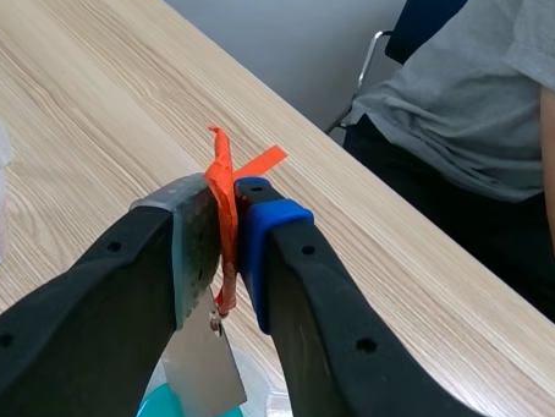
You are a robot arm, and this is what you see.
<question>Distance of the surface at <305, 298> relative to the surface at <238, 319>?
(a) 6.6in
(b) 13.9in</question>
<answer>(b)</answer>
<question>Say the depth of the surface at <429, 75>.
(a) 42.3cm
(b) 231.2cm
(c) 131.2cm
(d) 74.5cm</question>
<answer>(d)</answer>
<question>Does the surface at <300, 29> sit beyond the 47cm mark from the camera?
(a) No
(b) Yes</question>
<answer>(b)</answer>
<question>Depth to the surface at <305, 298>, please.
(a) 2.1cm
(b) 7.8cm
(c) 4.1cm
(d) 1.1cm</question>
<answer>(b)</answer>
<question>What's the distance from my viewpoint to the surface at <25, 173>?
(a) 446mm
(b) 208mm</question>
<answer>(a)</answer>
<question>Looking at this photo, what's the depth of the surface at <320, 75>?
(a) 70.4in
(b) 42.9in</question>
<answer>(b)</answer>
